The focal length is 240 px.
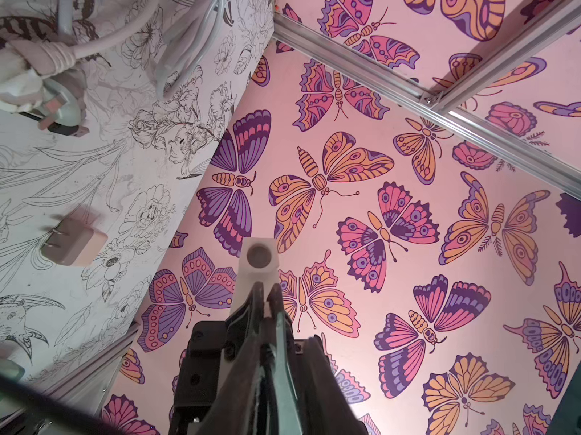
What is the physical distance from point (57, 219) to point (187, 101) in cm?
21.5

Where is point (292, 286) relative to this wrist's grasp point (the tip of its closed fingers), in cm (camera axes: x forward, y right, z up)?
(48.0, 0.6, -10.3)

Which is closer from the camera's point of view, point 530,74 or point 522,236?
point 530,74

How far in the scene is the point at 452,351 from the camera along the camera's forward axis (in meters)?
0.577

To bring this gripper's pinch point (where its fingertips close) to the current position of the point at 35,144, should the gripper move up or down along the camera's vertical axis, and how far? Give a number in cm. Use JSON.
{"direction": "up", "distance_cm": 10.5}

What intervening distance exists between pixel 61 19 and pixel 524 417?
0.975 metres

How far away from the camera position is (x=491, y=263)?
1.893 feet

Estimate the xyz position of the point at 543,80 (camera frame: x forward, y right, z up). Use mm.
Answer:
(411, 416, 212)

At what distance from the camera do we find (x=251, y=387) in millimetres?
70

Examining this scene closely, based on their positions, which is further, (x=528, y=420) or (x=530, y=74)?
(x=528, y=420)

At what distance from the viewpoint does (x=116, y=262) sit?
1.220 ft

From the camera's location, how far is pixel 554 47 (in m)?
0.361

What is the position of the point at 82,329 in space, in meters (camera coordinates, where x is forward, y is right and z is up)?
(0.367, -0.318, -0.160)

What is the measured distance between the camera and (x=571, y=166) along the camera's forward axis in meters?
0.544

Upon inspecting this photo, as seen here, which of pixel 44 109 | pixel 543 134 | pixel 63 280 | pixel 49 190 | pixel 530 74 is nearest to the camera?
pixel 44 109

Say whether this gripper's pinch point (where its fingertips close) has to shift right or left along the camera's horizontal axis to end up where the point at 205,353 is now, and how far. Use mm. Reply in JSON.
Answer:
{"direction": "left", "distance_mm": 55}

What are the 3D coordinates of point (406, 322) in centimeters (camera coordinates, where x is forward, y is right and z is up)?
(57.6, 26.6, -22.6)

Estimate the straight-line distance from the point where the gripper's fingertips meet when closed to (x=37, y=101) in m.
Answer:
0.210

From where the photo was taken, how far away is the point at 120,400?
0.577 metres

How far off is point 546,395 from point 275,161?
0.796 m

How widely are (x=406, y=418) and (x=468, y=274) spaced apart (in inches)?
13.37

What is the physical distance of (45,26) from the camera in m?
0.162

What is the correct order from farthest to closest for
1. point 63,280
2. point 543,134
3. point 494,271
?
point 494,271 > point 543,134 > point 63,280

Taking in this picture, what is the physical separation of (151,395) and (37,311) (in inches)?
16.74

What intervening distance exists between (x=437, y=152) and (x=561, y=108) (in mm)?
195

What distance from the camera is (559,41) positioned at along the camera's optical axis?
352 mm

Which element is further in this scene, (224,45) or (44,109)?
(224,45)
